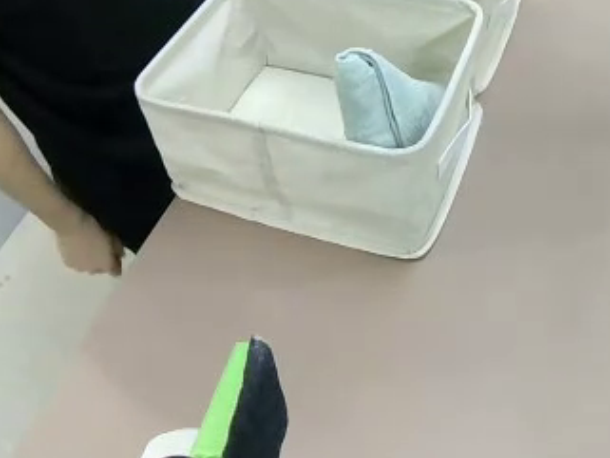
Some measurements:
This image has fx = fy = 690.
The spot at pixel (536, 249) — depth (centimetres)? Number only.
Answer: 64.5
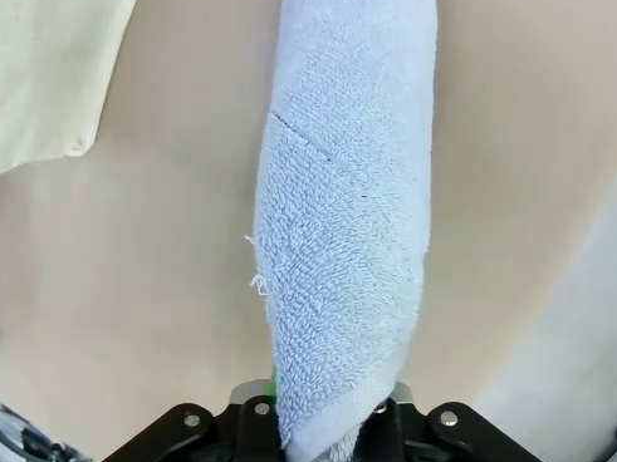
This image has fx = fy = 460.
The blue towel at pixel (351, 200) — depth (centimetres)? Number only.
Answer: 11.1
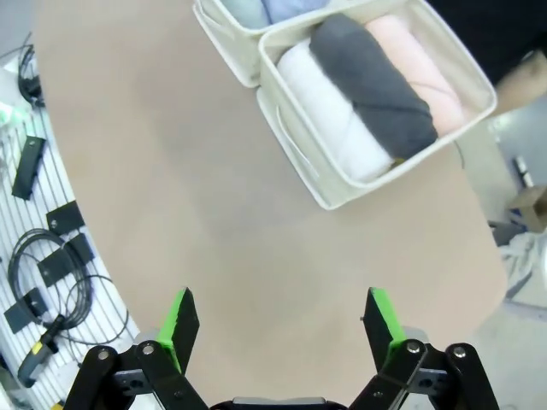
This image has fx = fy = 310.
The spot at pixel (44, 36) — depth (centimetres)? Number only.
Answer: 44.5
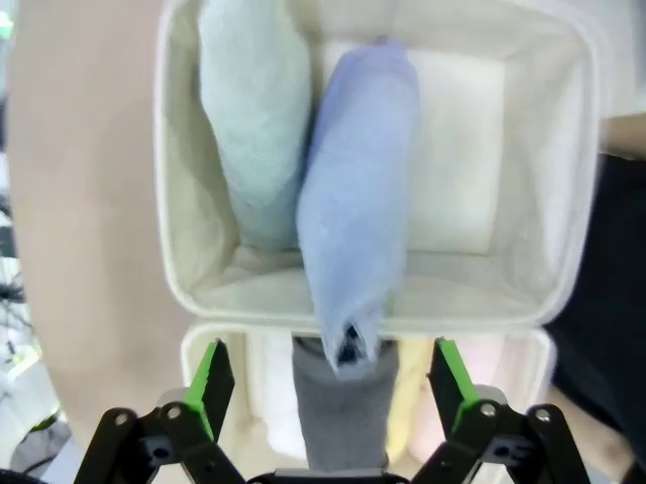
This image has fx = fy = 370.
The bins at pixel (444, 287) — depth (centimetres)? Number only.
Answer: 28.4
